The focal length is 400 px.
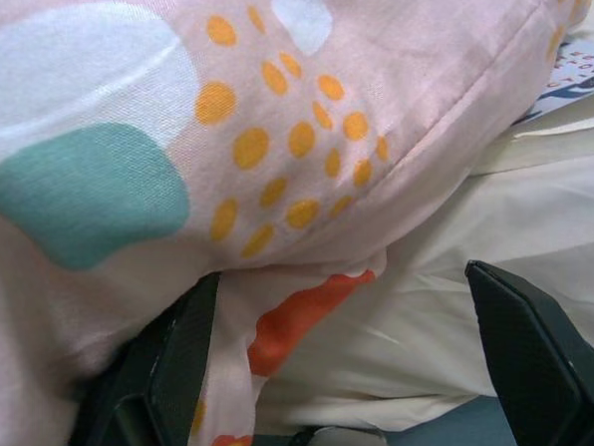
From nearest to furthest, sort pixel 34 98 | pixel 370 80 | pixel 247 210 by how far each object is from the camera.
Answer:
pixel 34 98, pixel 247 210, pixel 370 80

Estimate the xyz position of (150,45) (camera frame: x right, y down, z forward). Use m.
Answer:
(-0.023, -0.028, 0.063)

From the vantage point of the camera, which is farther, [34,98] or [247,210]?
[247,210]

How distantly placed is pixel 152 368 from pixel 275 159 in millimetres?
44

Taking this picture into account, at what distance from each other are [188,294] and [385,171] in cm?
5.4

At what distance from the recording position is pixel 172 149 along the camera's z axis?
63 mm

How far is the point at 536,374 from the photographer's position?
0.077 metres

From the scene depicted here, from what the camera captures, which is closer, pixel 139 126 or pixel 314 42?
pixel 139 126

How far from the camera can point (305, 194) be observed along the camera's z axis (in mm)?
89

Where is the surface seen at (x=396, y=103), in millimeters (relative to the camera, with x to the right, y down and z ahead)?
(25, -31, 103)

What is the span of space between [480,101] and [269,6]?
78mm

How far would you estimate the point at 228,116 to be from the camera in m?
0.067

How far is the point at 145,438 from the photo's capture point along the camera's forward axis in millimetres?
71

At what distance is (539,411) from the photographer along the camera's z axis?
7.6 cm

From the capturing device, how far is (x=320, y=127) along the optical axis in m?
0.087

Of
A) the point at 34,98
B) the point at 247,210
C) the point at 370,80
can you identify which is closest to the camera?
the point at 34,98

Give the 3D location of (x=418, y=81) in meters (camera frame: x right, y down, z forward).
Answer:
(0.033, -0.039, 0.110)

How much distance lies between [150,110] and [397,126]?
0.062 m

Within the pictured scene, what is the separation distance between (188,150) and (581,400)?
75mm

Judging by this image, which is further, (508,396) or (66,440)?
(508,396)

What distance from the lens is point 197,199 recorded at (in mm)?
67

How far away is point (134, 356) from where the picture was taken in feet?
0.241
